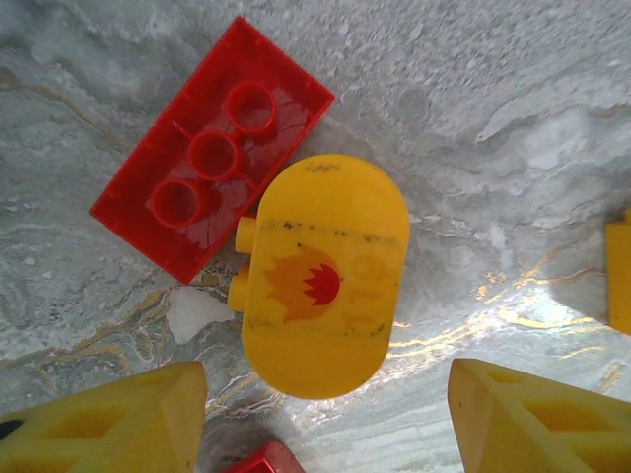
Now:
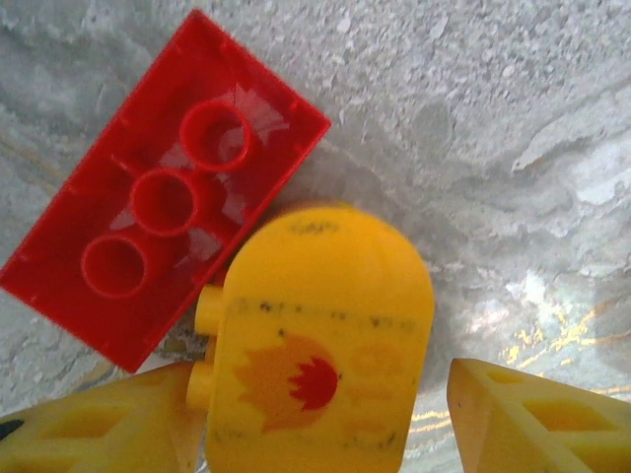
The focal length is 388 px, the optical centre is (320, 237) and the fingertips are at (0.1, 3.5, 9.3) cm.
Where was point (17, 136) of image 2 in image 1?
[93, 113]
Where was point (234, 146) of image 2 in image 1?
[261, 118]
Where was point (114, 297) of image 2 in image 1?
[174, 226]
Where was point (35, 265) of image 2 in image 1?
[117, 201]
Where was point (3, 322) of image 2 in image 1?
[76, 260]
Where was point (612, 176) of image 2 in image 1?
[556, 146]
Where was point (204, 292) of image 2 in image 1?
[241, 220]
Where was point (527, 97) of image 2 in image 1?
[487, 84]
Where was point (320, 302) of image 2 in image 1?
[327, 222]
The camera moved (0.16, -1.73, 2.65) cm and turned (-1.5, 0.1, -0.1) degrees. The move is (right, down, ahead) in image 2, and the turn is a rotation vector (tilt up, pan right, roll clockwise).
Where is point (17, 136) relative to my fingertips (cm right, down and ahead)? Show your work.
In image 1: (93, 113)
Lens distortion: small
Without the rotation = (93, 113) rotated by (1.5, -0.1, 0.1) degrees = (90, 101)
Parallax in x = 90 − 17 = 73 px
Pixels from centre = 90 − 320 = -230 px
Depth = (focal length × move right − pixels from centre × move ahead) ÷ parallax = (388 × 0.16 − (-230) × 2.65) ÷ 73 = (62.08 − (-609.5)) ÷ 73 = 671.58 ÷ 73 = 9.2 cm
Right of the camera = (x − centre x) × depth ÷ focal length = (17 − 320) × 9.2 ÷ 388 = -7.2 cm
Down from the camera = (y − centre y) × depth ÷ focal length = (136 − 237) × 9.2 ÷ 388 = -2.4 cm
From the fingertips = (right, down, depth) − fingertips = (-7.2, -2.4, 9.2) − (0.1, 3.5, 9.3) = (-7.3, -5.9, -0.1) cm
Between the fingers? no
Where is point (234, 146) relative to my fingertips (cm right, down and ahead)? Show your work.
In image 1: (261, 118)
Lens distortion: small
Without the rotation = (261, 118) rotated by (1.5, -0.1, 0.1) degrees = (260, 107)
Parallax in y = 107 − 146 = -39 px
Pixels from centre = 107 − 237 = -130 px
Depth = (focal length × move down − pixels from centre × move ahead) ÷ parallax = (388 × (-1.73) − (-130) × 2.65) ÷ (-39) = (-671.24 − (-344.5)) ÷ (-39) = -326.74 ÷ (-39) = 8.4 cm
Right of the camera = (x − centre x) × depth ÷ focal length = (234 − 320) × 8.4 ÷ 388 = -1.9 cm
Down from the camera = (y − centre y) × depth ÷ focal length = (146 − 237) × 8.4 ÷ 388 = -2.0 cm
From the fingertips = (right, down, depth) − fingertips = (-1.9, -2.0, 8.4) − (0.1, 3.5, 9.3) = (-2.0, -5.5, -0.9) cm
Between the fingers? no
